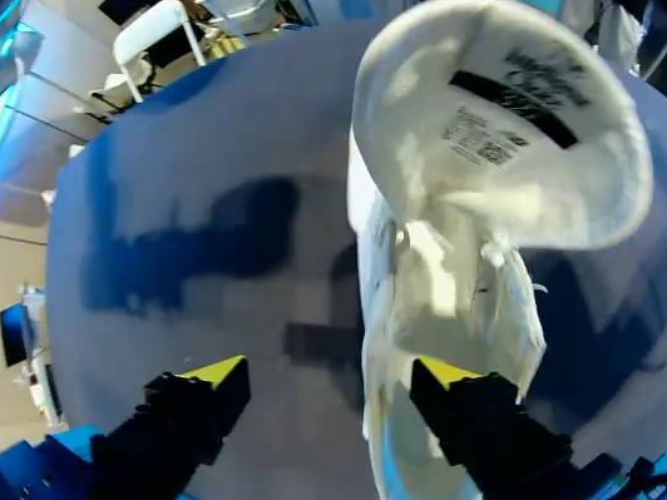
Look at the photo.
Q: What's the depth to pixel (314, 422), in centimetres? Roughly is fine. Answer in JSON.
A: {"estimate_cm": 19}
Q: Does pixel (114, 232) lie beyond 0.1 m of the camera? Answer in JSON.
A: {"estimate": true}
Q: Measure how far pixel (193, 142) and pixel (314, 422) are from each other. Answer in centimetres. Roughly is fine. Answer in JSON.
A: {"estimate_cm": 32}
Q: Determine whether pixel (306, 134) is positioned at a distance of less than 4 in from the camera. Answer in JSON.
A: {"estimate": false}
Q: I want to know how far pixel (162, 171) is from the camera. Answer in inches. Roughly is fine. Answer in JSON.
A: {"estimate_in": 11}
